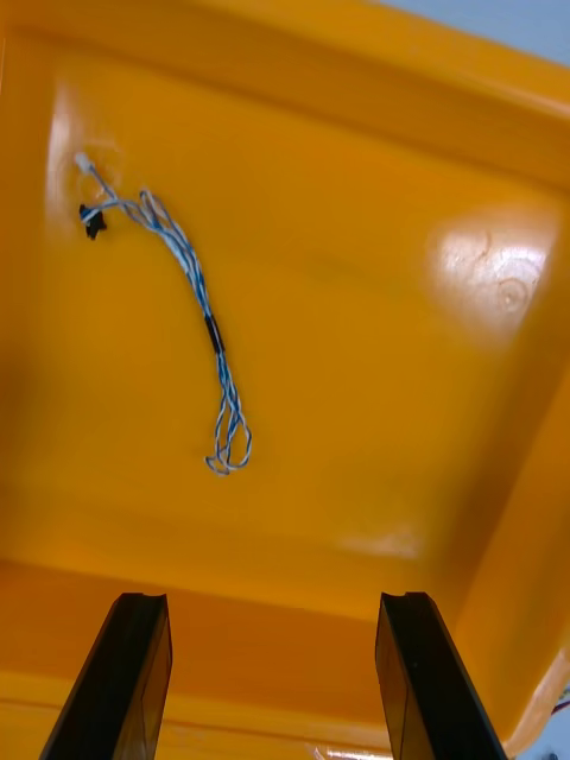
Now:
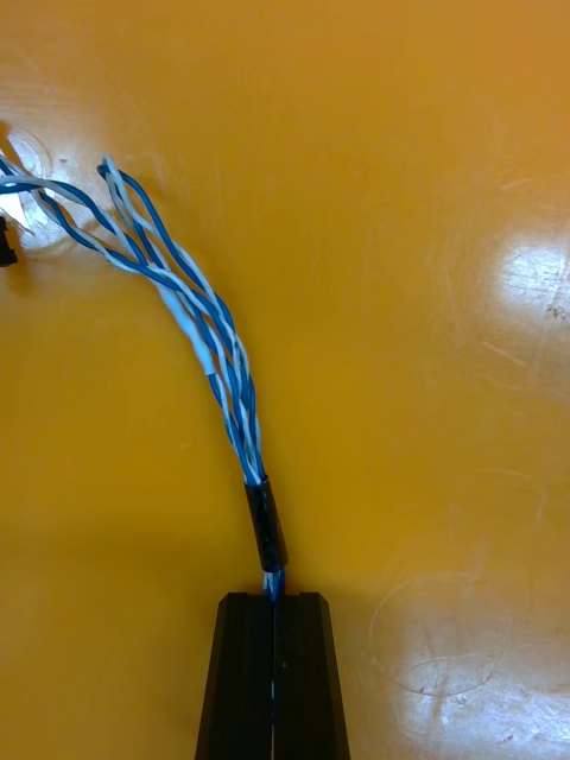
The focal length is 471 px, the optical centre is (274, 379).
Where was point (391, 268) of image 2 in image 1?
[255, 236]
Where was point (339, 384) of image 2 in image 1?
[233, 281]
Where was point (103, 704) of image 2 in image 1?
[129, 418]
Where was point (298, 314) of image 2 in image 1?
[218, 251]
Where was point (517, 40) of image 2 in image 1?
[304, 151]
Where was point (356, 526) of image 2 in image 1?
[239, 342]
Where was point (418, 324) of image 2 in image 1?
[265, 259]
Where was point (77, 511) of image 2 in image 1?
[124, 329]
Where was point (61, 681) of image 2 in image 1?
[111, 406]
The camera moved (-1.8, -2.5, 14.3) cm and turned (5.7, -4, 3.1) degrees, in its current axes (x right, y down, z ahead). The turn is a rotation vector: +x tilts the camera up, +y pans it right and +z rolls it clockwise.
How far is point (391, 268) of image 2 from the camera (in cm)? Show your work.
In image 1: (255, 236)
Lens distortion: small
Corrected for the turn = (255, 236) rotated by (-5.7, 4, -3.1) degrees = (282, 286)
Parallax in x = 282 - 391 = -109 px
Pixels from centre = 282 - 274 = 8 px
Depth = (focal length · move right - pixels from centre · move ahead) / parallax = (471 · (-1.8) - 8 · 14.3) / (-109) = (-847.8 - 114.4) / (-109) = -962.2 / (-109) = 8.8 cm
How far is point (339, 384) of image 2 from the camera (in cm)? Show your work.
In image 1: (233, 281)
Lens distortion: small
Corrected for the turn = (233, 281) rotated by (-5.7, 4, -3.1) degrees = (262, 331)
Parallax in x = 262 - 339 = -77 px
Pixels from centre = 262 - 274 = -12 px
Depth = (focal length · move right - pixels from centre · move ahead) / parallax = (471 · (-1.8) - (-12) · 14.3) / (-77) = (-847.8 - (-171.6)) / (-77) = -676.2 / (-77) = 8.8 cm
